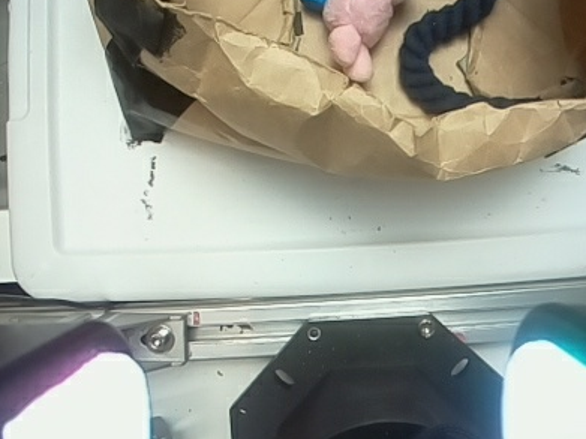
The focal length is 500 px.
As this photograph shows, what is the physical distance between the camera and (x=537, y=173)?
0.890 feet

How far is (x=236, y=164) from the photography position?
279 mm

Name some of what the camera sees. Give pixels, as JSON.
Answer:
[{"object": "blue rope", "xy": [472, 11]}, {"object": "white lid", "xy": [349, 215]}]

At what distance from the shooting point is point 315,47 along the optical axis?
26.8 cm

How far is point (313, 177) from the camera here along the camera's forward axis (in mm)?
276
